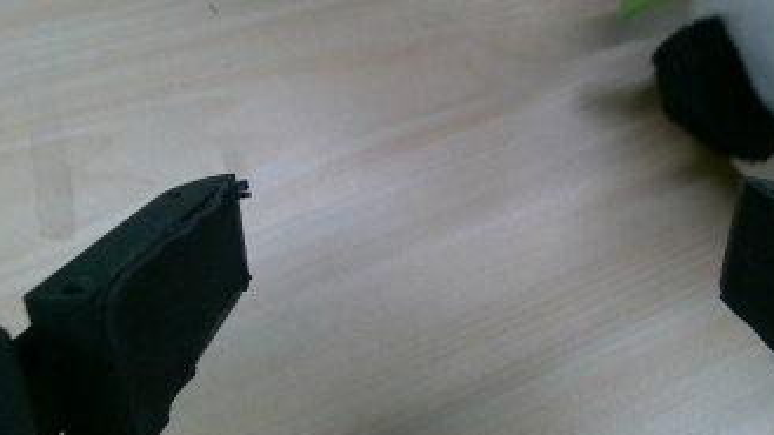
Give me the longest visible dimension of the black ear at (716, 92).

~3.7 cm

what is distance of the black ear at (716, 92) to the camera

~12.8 cm

